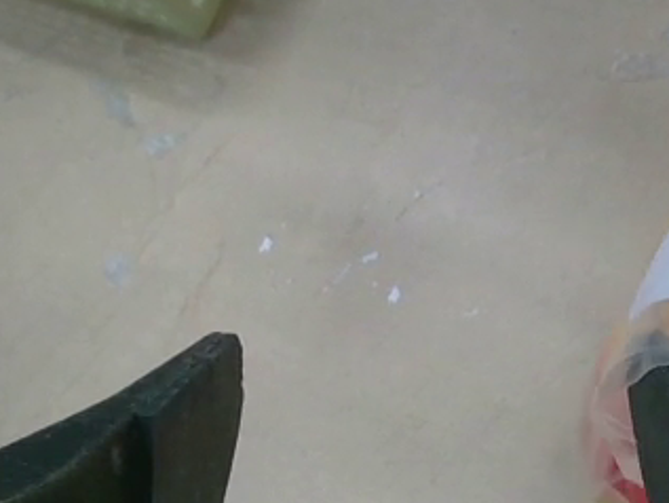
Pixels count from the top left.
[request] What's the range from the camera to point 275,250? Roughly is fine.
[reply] Roughly 41 cm from the viewpoint.
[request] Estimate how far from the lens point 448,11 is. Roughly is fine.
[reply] Around 41 cm.
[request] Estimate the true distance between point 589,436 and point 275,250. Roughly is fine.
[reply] They're about 17 cm apart.
